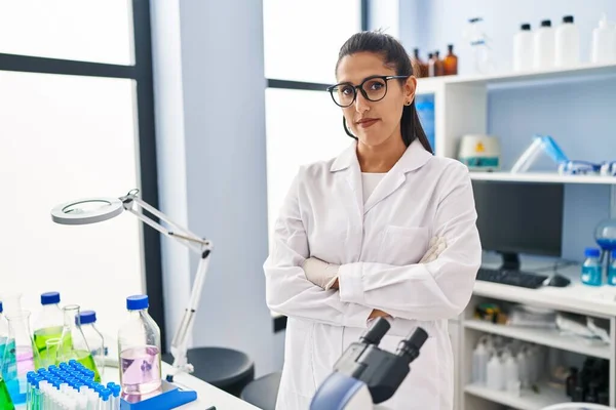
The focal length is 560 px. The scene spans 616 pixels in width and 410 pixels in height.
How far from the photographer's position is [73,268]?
7.18ft

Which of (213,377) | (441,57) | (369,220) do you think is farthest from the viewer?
(441,57)

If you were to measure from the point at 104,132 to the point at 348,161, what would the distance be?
1173 mm

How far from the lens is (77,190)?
86.3 inches

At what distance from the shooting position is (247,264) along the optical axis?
2.56 meters

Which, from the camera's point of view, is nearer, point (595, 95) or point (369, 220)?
point (369, 220)

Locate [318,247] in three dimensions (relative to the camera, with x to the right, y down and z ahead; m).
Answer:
(0.03, 0.11, 1.51)

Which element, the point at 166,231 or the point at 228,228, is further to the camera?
the point at 228,228

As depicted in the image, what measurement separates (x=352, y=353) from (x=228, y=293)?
75.0 inches

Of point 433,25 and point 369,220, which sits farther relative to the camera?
point 433,25

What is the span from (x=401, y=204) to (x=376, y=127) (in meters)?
0.21

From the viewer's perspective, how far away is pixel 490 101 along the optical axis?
295 centimetres

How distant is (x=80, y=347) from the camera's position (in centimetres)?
136

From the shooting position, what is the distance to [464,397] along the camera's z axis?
2557mm

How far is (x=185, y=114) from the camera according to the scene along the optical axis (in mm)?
2240

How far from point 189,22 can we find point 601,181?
69.0 inches

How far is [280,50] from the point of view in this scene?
3016mm

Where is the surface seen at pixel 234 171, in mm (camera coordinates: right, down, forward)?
(-323, -147, 2469)

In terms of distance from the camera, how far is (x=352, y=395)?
1.86 ft

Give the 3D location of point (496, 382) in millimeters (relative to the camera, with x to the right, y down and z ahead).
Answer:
(831, 786, 2477)

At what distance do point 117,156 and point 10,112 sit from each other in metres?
0.43

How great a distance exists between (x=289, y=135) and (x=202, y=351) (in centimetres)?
130

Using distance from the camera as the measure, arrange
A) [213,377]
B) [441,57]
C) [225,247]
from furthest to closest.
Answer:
[441,57] → [225,247] → [213,377]
